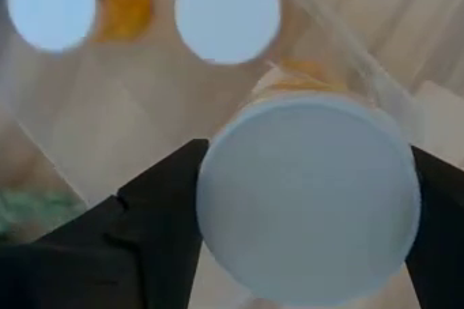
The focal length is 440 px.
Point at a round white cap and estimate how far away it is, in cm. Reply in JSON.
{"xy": [308, 181], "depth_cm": 8.1}
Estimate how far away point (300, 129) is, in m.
0.08
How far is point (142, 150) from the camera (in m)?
0.27
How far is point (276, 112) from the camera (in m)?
0.08
